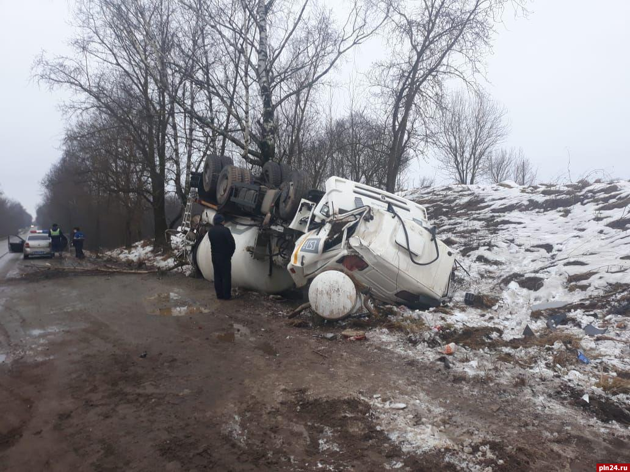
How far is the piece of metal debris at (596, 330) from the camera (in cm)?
500.8
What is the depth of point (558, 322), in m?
5.566
